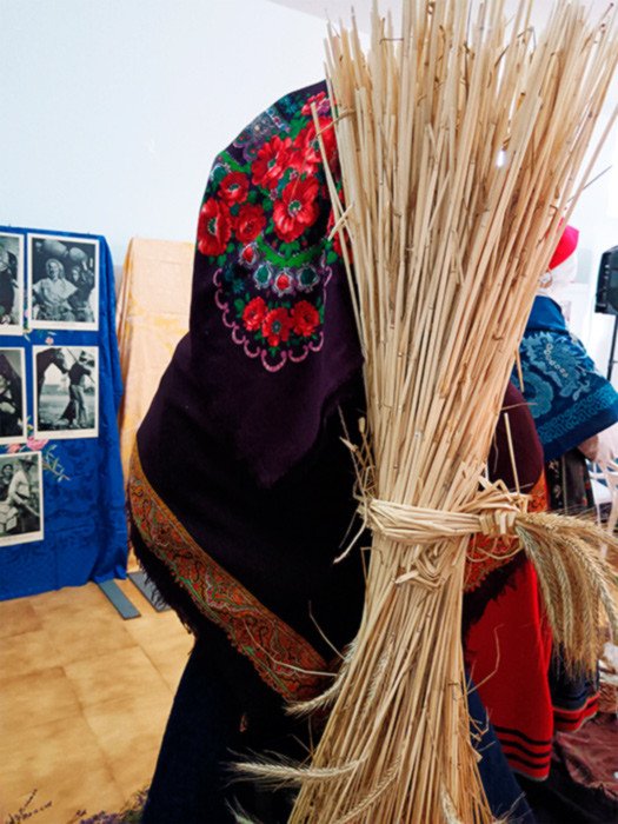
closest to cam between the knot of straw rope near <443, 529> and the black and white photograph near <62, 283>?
the knot of straw rope
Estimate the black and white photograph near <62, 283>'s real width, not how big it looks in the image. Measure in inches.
8.2 in
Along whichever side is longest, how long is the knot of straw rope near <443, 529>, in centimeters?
18.4 cm
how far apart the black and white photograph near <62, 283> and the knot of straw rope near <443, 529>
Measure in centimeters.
187.8 cm
